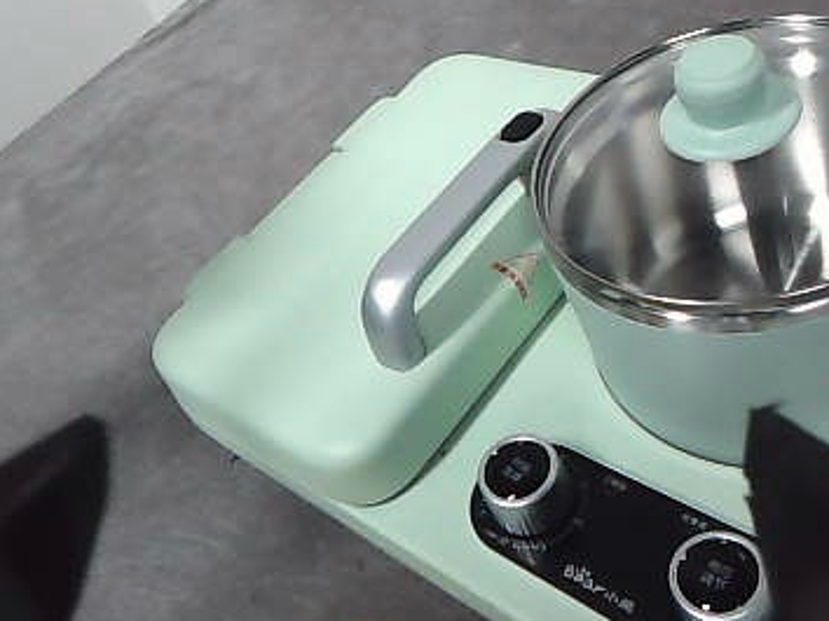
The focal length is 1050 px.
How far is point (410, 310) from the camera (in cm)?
43.8
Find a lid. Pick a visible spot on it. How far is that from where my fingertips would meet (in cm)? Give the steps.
Where the fingertips would meet: pixel (432, 447), depth ~ 12.3 cm
Lid: pixel (766, 167), depth ~ 36.4 cm
Forward = object depth - fingertip depth = 36.4 - 12.3 = 24.1 cm
Right of the fingertips ~ 11.7 cm
Down from the fingertips ~ -3.9 cm
Distance = sqrt(forward**2 + right**2 + down**2) = sqrt(24.1**2 + 11.7**2 + (-3.9)**2) = 27.1 cm
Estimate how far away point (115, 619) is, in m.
0.517
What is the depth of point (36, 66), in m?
1.574
